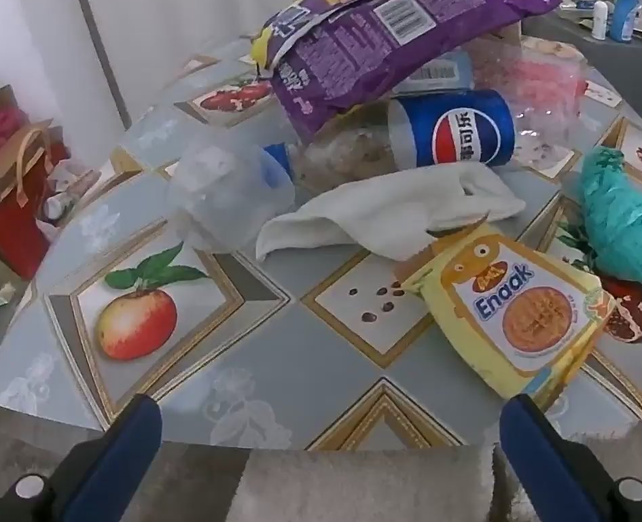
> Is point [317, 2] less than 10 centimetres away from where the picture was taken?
no
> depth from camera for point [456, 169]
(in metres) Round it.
~0.25 metres
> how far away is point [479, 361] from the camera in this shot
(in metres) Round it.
~0.16 metres
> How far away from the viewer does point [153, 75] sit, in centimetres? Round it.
~116 centimetres
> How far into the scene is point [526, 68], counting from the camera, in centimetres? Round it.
~28 centimetres
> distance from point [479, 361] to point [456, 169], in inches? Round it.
~5 inches
